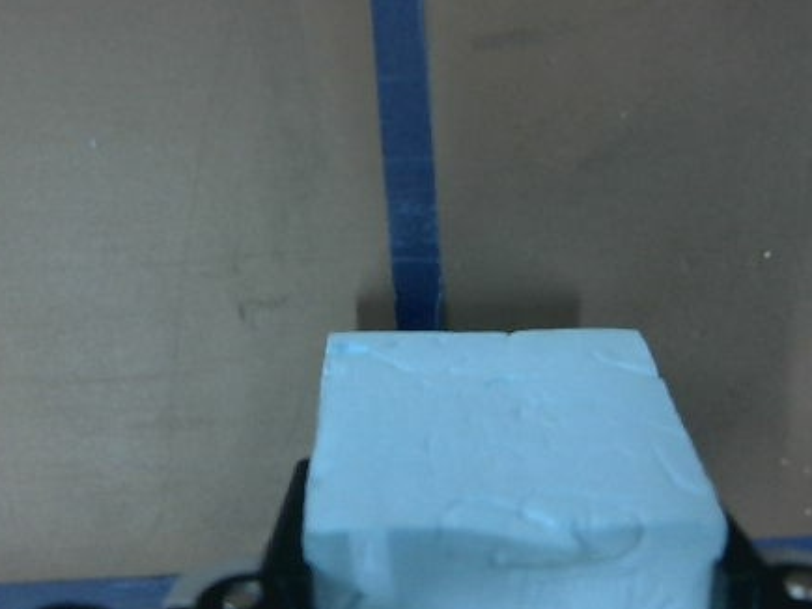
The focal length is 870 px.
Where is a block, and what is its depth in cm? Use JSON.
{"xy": [508, 486], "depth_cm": 12.2}
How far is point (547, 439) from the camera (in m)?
0.130
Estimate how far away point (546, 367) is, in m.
0.145
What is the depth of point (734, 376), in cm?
18.9
